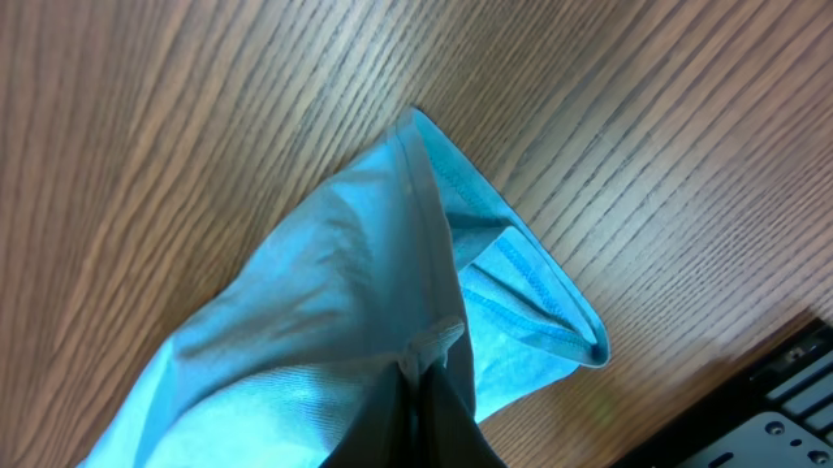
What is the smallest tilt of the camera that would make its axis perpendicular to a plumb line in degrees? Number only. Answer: 64
